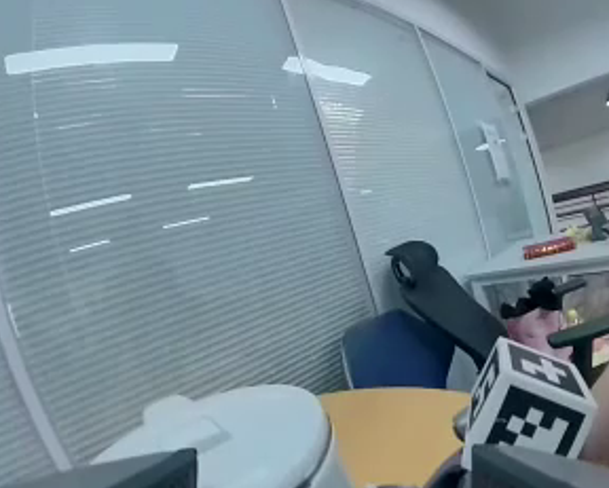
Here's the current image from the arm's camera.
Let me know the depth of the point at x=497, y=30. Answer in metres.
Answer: 3.272 m
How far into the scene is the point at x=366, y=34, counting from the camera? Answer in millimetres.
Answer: 1614 mm
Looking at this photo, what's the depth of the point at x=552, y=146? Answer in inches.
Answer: 123.5 in
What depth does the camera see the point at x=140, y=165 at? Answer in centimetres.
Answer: 84.7 cm
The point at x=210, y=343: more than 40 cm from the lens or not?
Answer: Yes
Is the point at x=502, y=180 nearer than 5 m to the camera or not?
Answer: Yes
